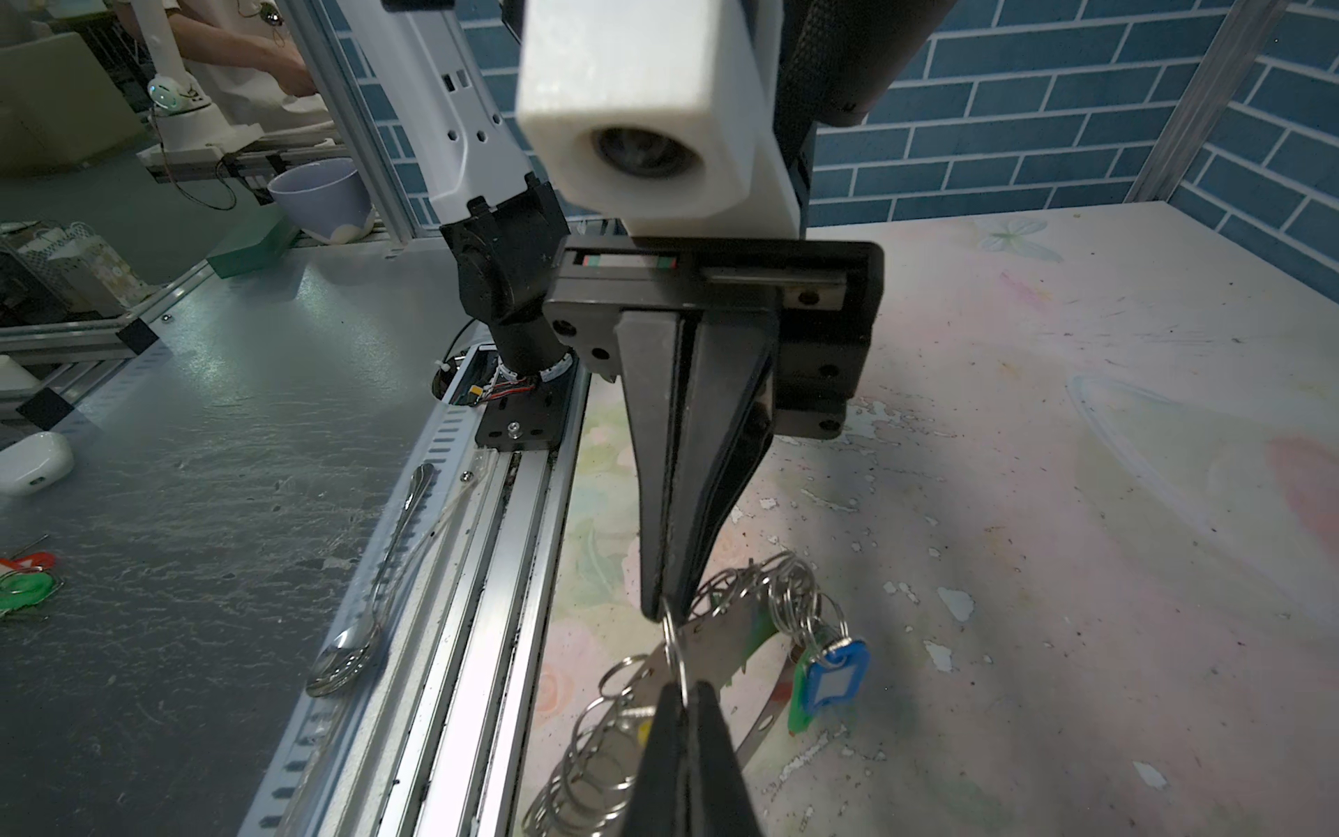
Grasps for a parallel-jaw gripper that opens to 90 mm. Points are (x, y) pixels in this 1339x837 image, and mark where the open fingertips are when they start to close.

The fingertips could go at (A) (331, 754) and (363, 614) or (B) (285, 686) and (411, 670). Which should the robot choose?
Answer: B

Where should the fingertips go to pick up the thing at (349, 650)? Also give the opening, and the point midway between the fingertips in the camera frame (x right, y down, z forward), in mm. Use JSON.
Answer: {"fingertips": [[337, 624], [376, 696]], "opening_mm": 58, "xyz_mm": [-192, 122, 277]}

